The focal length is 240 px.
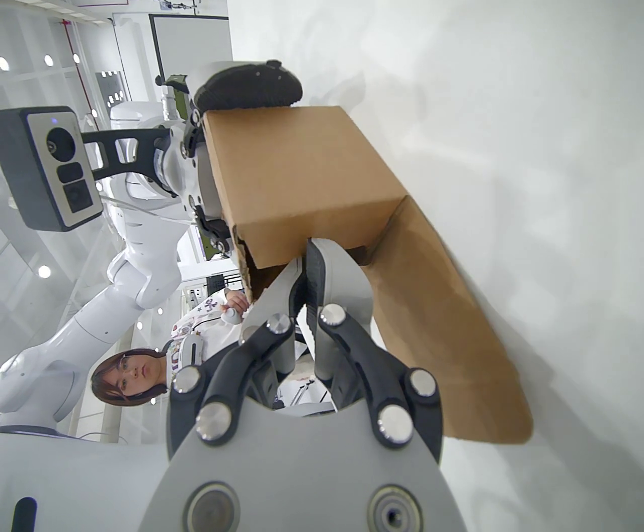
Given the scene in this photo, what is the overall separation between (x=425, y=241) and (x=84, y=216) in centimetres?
19.7

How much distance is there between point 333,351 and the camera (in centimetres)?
8.2

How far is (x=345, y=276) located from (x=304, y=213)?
0.031 meters

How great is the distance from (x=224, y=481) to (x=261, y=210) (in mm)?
81

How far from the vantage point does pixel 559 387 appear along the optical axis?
0.065 metres

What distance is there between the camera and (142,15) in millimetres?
3903

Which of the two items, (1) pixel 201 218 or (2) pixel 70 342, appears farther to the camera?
(2) pixel 70 342

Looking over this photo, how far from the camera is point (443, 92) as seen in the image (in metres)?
0.084

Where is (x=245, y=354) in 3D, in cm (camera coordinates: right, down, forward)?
(-2.3, 3.2, 7.5)

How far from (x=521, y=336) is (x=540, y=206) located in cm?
4.2

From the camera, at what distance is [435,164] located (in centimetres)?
9.4

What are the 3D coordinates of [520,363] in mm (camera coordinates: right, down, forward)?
(69, 38, 76)

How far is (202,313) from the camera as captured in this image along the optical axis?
0.953 meters

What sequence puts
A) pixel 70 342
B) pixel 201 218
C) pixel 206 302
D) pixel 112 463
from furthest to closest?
pixel 206 302
pixel 70 342
pixel 112 463
pixel 201 218

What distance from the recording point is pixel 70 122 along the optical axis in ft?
0.411

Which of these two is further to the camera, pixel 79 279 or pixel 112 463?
pixel 79 279

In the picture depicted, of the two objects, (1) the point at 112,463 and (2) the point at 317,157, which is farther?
(1) the point at 112,463

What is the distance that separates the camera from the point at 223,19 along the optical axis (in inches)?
41.14

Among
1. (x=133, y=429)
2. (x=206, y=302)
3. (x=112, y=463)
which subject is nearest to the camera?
(x=112, y=463)

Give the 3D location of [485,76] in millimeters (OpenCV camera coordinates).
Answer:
(51, -54, 69)

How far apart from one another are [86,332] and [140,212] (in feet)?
1.034

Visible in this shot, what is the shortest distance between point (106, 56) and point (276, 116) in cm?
703.9

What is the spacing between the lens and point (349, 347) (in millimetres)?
75
